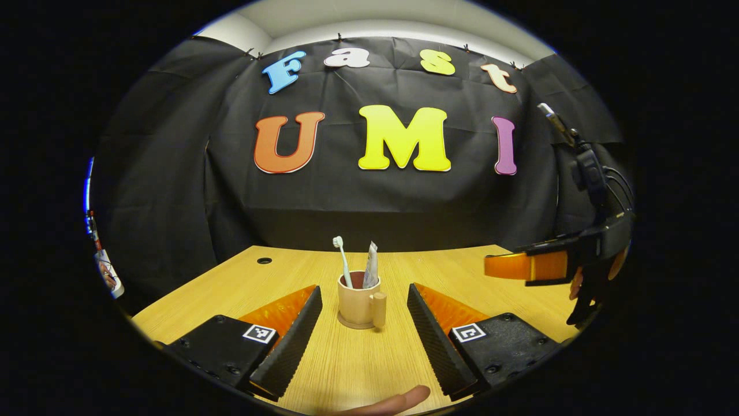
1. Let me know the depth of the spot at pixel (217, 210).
57.6cm
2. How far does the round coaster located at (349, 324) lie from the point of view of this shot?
28.0cm
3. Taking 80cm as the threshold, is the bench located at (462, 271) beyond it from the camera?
no
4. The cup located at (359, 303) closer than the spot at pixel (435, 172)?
yes
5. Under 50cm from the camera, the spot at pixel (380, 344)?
yes
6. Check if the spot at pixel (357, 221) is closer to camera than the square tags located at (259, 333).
no
